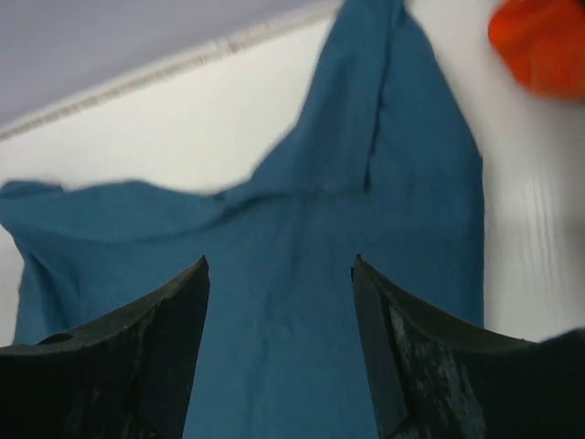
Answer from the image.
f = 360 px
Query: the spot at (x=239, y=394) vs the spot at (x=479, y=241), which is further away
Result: The spot at (x=239, y=394)
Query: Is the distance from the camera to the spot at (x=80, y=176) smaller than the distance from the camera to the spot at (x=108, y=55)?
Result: No
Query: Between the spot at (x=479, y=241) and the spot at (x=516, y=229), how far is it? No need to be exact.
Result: 1 inch
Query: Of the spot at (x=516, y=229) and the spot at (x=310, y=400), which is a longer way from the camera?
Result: The spot at (x=310, y=400)
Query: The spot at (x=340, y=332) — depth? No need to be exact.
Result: 11 inches
